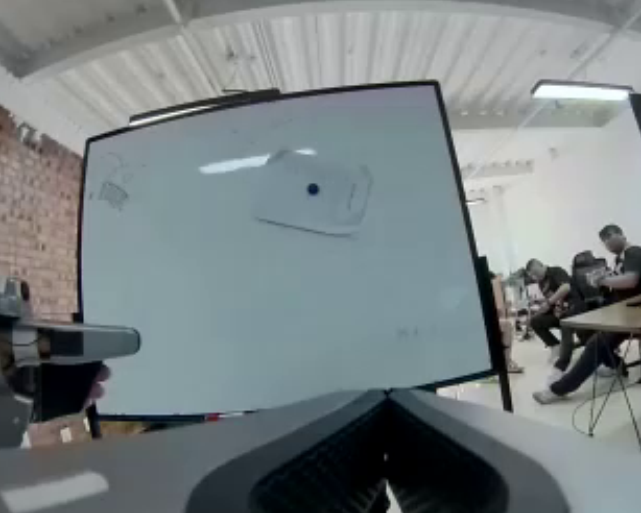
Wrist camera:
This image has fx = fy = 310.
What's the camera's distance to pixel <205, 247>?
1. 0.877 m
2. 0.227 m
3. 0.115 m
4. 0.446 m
1. 0.877 m
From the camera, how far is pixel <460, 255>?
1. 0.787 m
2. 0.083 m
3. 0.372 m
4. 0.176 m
1. 0.787 m
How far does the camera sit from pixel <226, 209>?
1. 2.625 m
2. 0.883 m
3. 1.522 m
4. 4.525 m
2. 0.883 m
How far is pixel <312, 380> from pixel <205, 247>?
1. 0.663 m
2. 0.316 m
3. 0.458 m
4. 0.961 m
3. 0.458 m
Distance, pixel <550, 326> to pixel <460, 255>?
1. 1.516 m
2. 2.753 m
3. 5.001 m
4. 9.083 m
2. 2.753 m
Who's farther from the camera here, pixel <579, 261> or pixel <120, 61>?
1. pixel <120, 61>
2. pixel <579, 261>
2. pixel <579, 261>
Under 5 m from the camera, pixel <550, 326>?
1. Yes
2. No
1. Yes
